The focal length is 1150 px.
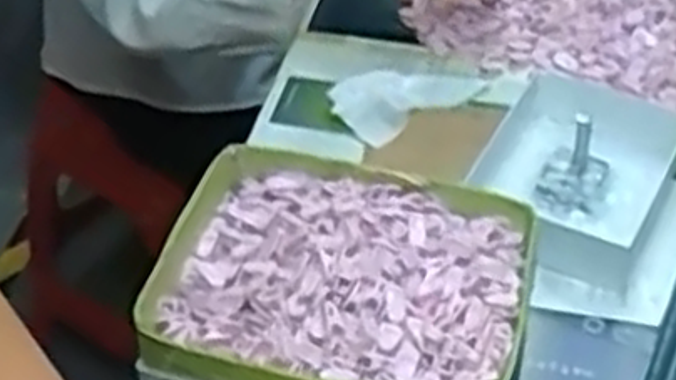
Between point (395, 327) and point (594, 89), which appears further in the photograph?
point (594, 89)

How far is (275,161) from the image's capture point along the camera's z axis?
83.8 centimetres

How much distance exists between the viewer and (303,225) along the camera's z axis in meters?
0.776

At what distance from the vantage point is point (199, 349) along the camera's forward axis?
2.368ft

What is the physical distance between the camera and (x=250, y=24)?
3.289 ft

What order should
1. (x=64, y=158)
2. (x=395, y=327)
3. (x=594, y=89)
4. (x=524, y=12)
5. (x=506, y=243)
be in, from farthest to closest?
(x=64, y=158), (x=524, y=12), (x=594, y=89), (x=506, y=243), (x=395, y=327)

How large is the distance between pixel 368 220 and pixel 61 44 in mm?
579

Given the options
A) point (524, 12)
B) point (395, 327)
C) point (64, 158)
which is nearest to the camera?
point (395, 327)

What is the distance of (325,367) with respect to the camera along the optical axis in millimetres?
706

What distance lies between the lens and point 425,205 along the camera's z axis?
78.7 cm

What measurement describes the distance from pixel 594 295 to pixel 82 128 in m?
0.745

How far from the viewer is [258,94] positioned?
1182mm

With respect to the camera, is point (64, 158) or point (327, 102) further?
point (64, 158)

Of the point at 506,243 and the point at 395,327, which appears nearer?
the point at 395,327

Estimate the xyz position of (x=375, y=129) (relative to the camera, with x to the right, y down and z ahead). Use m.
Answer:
(0.030, -0.049, 0.924)

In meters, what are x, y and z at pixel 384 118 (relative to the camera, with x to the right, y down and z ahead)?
(0.037, -0.059, 0.929)

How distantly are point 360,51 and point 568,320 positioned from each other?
0.352 m

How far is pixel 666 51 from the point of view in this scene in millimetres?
957

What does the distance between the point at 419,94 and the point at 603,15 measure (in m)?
0.187

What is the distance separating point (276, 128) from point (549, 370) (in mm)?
308

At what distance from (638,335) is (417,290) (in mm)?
162

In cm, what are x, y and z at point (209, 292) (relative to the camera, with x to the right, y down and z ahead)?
(-8.4, 6.7, 75.6)

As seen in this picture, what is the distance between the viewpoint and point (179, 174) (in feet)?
4.009
